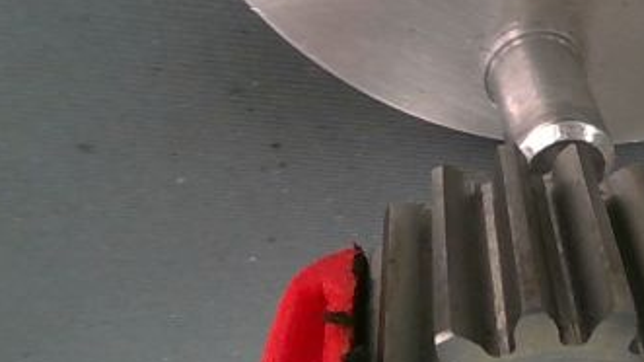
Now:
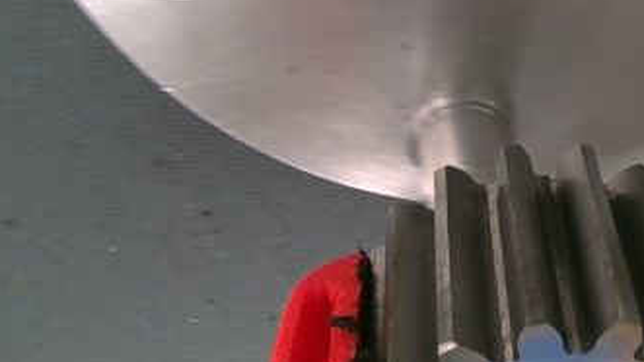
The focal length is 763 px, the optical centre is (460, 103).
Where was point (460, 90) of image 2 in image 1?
[537, 20]
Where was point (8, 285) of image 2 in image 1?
[77, 213]
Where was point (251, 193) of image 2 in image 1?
[321, 127]
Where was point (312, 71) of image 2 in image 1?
out of view
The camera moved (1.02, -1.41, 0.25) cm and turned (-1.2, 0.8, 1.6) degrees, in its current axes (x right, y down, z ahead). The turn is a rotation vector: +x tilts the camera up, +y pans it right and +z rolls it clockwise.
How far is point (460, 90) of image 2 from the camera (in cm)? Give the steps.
Same point in image 1: (537, 20)
Lens distortion: small
With the camera's turn undone = (537, 20) rotated by (1.2, -0.8, -1.6) degrees = (524, 2)
Disparity in y = 2 - 90 = -88 px
Pixels from centre = 2 - 103 = -101 px
Depth = (focal length * move down - pixels from centre * move ahead) / disparity = (763 * (-1.41) - (-101) * 0.25) / (-88) = (-1075.83 - (-25.25)) / (-88) = -1050.58 / (-88) = 11.9 cm
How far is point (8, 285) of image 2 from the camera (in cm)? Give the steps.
Same point in image 1: (77, 213)
Lens distortion: small
With the camera's turn undone = (77, 213) rotated by (1.2, -0.8, -1.6) degrees = (68, 208)
Disparity in y = 208 - 285 = -77 px
Pixels from centre = 208 - 103 = 105 px
Depth = (focal length * move down - pixels from centre * move ahead) / disparity = (763 * (-1.41) - 105 * 0.25) / (-77) = (-1075.83 - 26.25) / (-77) = -1102.08 / (-77) = 14.3 cm
